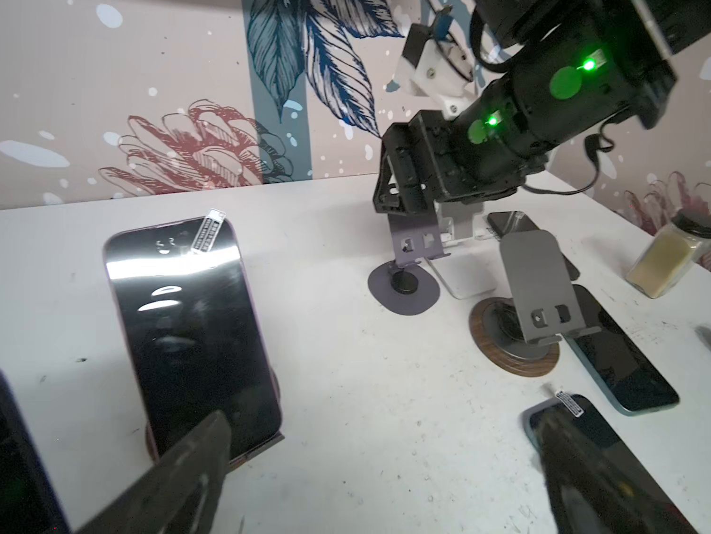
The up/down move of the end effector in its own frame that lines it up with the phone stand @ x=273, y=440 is 11.7 centimetres down.
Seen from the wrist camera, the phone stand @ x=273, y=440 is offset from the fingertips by 7.2 centimetres left.
